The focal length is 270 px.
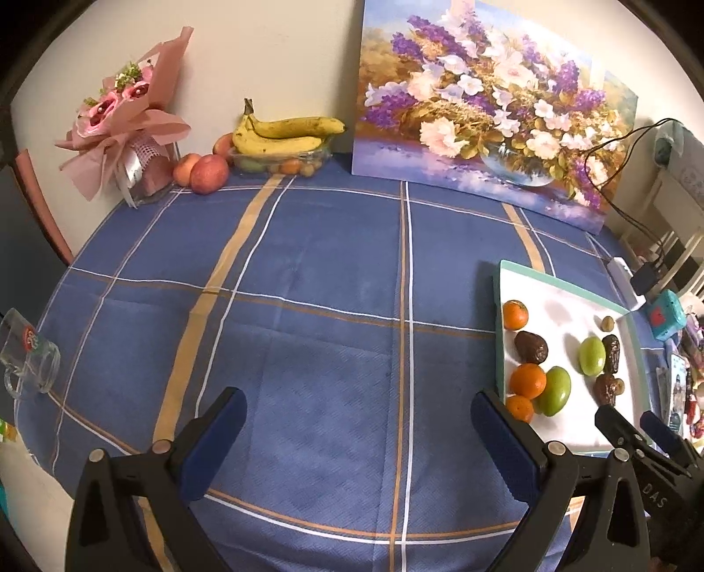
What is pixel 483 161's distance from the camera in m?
0.393

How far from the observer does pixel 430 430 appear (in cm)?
21.9

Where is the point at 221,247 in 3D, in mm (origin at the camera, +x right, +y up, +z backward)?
(-182, 84, -329)

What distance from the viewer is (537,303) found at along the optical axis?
305 mm

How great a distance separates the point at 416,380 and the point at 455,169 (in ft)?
1.245

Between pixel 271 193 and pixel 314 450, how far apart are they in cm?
38.2

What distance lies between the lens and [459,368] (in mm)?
255

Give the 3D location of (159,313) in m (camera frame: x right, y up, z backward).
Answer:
(-0.238, -0.004, -0.266)

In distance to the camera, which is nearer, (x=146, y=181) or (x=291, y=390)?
(x=291, y=390)

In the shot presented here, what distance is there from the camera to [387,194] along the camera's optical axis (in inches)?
16.17

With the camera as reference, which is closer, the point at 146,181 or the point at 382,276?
the point at 382,276

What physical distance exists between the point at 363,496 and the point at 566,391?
223 millimetres

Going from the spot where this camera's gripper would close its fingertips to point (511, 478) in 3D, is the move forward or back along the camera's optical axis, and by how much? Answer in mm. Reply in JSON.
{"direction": "back", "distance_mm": 64}

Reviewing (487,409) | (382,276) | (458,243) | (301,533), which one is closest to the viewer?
(487,409)

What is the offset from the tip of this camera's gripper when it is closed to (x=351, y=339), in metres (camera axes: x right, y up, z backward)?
(-0.004, 0.005, -0.136)

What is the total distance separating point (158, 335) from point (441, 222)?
410 millimetres

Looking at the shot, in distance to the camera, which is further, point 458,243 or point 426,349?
point 458,243

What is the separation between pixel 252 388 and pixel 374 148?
16.28 inches

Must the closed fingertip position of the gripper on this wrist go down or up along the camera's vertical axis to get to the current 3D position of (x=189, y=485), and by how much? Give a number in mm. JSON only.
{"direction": "down", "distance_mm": 17}

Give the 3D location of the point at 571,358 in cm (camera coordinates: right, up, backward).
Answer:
(27.4, -6.2, -26.0)

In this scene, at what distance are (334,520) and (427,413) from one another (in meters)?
0.127

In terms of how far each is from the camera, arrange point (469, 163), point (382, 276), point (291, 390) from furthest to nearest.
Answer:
1. point (469, 163)
2. point (382, 276)
3. point (291, 390)

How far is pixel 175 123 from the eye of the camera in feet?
0.884

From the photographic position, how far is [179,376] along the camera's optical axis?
22.8cm

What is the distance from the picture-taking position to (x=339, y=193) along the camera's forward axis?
0.404m

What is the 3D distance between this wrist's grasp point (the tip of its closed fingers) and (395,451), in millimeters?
122

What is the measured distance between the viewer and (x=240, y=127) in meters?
0.385
